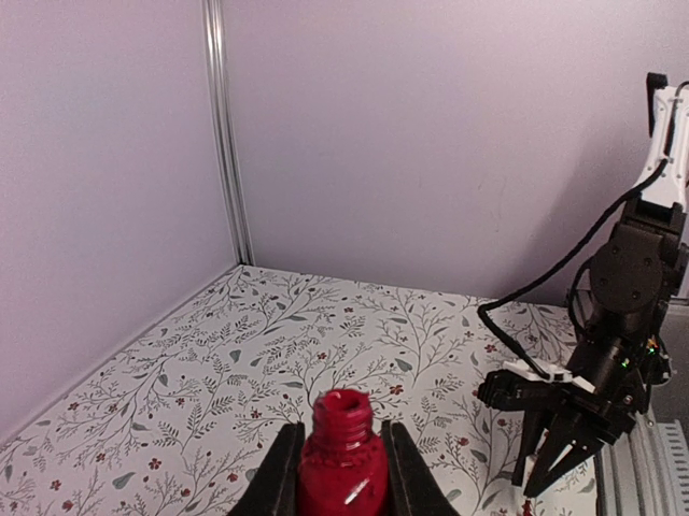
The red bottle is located 1.2 inches from the end effector's fingertips.
